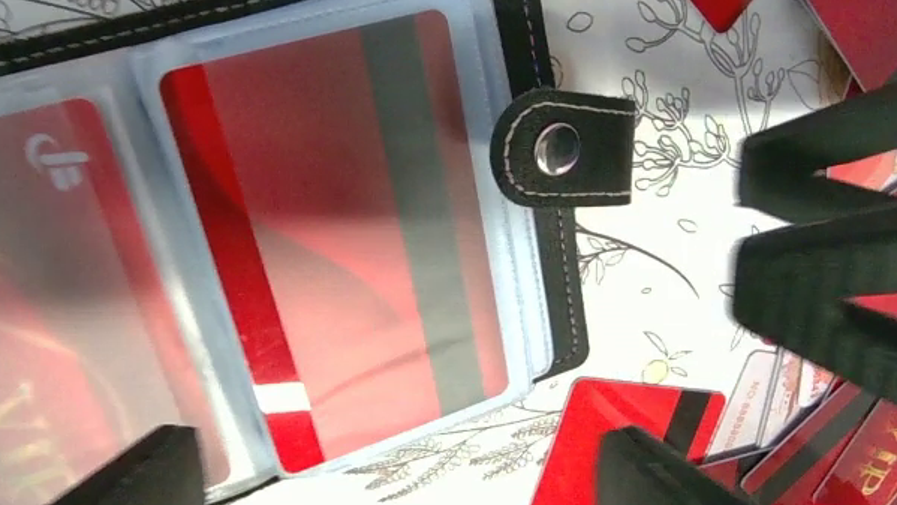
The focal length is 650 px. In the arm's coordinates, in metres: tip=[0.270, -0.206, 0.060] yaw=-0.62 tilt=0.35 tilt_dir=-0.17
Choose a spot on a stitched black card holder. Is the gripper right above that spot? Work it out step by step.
Stitched black card holder: pixel (20, 324)
Where the gripper would land: (341, 341)
Error right in the picture: about -0.058 m
Error up in the picture: about 0.010 m
Picture right, in the arm's axes = (cos(yaw), sin(yaw)) = (cos(-0.62), sin(-0.62)) = (0.814, -0.581)
Picture up, in the arm's axes = (-sin(yaw), cos(yaw)) = (0.581, 0.814)
Move = error right * picture right + error up * picture up = -0.058 * (0.814, -0.581) + 0.010 * (0.581, 0.814) = (-0.041, 0.042) m
New position = tip + move = (0.270, -0.206) + (-0.041, 0.042) = (0.229, -0.164) m
Distance to move = sqrt((-0.041)^2 + 0.042^2) = 0.059 m
Lined up (within 0.02 m)? 0.059 >= 0.02, so no
